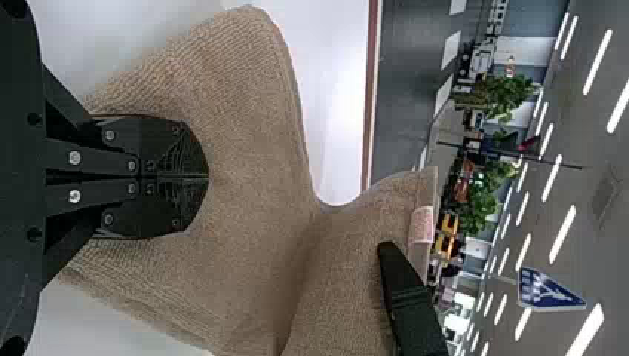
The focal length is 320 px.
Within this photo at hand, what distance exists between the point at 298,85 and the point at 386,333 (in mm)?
229

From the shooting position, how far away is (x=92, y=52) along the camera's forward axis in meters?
0.169

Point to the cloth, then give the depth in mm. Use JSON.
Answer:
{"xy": [252, 111], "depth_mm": 242}

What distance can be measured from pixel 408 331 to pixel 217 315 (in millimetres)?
146

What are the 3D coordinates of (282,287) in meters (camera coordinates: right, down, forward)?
(-0.030, 0.102, 0.297)

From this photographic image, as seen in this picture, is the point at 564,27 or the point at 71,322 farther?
the point at 564,27

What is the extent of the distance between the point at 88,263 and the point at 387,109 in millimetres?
3507

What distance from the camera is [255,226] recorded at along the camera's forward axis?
275mm

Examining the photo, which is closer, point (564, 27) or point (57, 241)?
point (57, 241)

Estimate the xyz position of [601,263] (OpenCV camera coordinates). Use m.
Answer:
(3.559, 1.077, 3.948)

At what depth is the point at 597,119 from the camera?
5.428 meters

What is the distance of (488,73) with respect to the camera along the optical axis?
7645 millimetres

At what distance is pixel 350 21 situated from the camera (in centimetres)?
38.2

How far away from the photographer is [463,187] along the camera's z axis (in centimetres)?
743.7

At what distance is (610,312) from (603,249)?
856 mm

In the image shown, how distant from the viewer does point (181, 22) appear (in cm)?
20.8

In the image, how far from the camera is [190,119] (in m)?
0.203

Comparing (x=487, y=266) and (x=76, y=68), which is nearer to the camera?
(x=76, y=68)
